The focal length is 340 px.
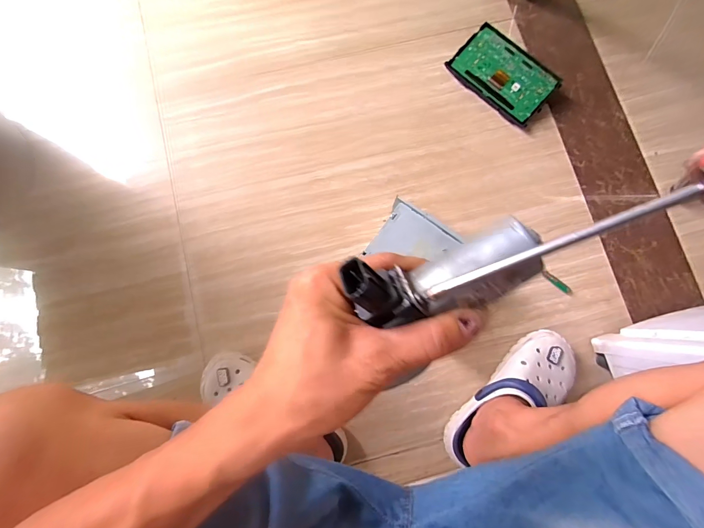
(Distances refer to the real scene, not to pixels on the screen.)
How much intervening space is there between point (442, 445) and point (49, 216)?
3.514 feet

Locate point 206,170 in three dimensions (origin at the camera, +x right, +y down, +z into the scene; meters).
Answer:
(-0.287, -0.184, 0.677)

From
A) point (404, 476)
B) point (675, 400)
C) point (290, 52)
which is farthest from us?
point (290, 52)

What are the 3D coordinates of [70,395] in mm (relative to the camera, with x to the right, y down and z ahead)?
(-210, 98, 257)

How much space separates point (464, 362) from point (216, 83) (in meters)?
0.75

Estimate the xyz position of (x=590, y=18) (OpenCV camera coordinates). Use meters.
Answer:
(0.490, -0.504, 0.706)

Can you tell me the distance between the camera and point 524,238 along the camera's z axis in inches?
6.56

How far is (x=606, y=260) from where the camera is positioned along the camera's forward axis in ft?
2.02

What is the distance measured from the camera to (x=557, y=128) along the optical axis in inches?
25.96

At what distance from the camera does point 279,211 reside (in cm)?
67.1

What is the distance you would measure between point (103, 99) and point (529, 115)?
4.857ft

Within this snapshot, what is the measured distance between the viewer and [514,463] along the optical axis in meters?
0.35

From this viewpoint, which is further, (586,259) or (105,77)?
(105,77)

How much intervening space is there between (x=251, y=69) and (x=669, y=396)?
33.23 inches

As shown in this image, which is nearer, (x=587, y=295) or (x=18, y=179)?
(x=587, y=295)

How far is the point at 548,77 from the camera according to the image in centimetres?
64.1

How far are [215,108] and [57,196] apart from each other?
20.73 inches

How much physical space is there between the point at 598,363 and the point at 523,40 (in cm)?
63.4

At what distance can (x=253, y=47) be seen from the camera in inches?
28.95

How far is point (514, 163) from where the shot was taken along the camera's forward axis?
66.8cm

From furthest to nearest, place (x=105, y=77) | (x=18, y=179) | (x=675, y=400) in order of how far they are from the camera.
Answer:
(x=105, y=77)
(x=18, y=179)
(x=675, y=400)

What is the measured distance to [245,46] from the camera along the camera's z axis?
73.3cm
